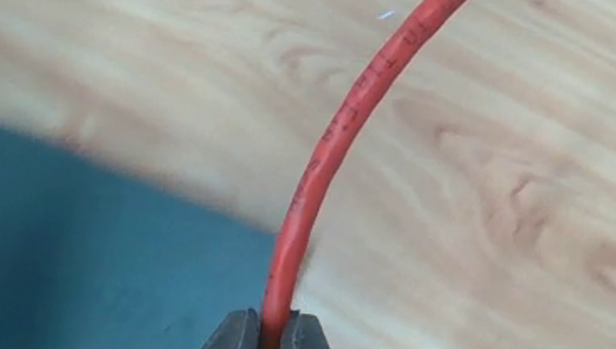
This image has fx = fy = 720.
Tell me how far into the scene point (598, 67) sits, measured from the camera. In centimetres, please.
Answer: about 30.2 cm
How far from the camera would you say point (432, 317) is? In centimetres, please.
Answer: about 29.6 cm
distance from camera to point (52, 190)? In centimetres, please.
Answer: about 31.0 cm
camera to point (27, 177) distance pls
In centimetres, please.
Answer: about 31.3 cm
